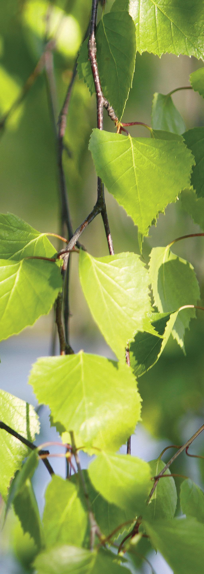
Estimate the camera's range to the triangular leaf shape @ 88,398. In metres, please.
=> 0.208 m
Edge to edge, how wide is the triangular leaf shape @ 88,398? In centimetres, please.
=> 4.2 cm
